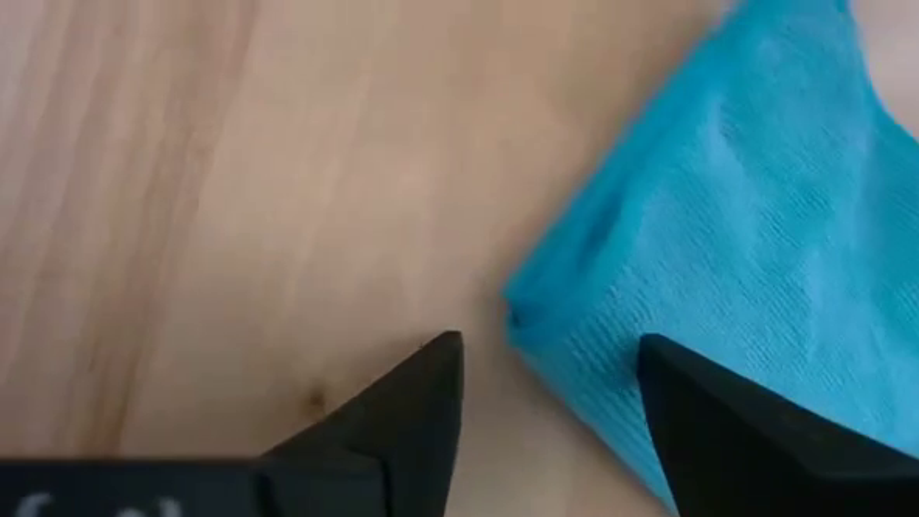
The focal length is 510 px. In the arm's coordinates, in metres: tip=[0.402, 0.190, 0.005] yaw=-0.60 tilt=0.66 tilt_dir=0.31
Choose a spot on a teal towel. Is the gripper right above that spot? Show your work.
Teal towel: at (753, 239)
Where the gripper would land: (544, 365)
Offset right in the picture ≈ 0.065 m
Offset up in the picture ≈ 0.034 m
Picture right, in the arm's axes = (cos(yaw), sin(yaw)) = (cos(-0.60), sin(-0.60)) = (0.825, -0.565)
Picture up, in the arm's axes = (-sin(yaw), cos(yaw)) = (0.565, 0.825)
Move = offset right × picture right + offset up × picture up = 0.065 × (0.825, -0.565) + 0.034 × (0.565, 0.825) = (0.073, -0.009) m
New position = tip + move = (0.402, 0.190) + (0.073, -0.009) = (0.475, 0.181) m
Distance to move = √(0.073² + (-0.009)²) = 0.074 m
Lined up (within 0.02 m)? 0.074 ≥ 0.02, so no
